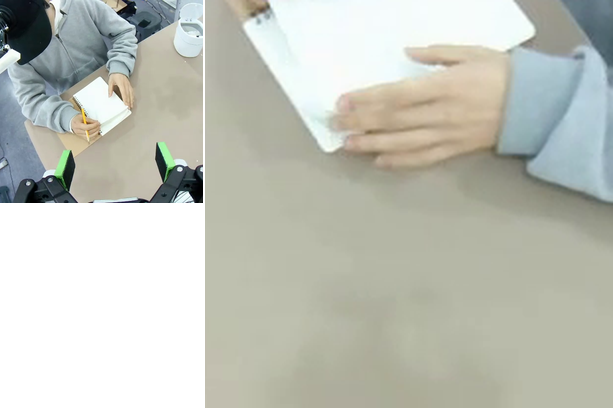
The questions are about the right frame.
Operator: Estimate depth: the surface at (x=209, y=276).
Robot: About 54.3 cm
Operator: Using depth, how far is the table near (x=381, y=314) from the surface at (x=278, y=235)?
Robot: About 10.1 cm
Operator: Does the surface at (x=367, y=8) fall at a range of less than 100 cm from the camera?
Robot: Yes
